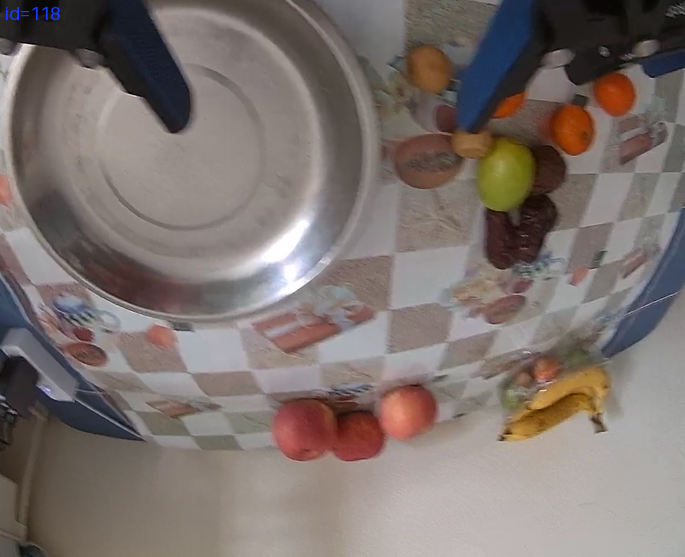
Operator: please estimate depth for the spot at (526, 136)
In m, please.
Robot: 0.202
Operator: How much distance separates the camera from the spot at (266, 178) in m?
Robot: 0.198
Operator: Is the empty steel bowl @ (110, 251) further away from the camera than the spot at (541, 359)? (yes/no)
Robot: No
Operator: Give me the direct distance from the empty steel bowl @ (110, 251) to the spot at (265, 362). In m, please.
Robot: 0.170
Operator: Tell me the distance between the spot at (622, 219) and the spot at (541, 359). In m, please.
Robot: 0.230
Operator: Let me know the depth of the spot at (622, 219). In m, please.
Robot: 0.280
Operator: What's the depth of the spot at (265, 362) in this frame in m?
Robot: 0.313
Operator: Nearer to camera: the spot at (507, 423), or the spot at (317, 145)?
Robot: spot at (317, 145)
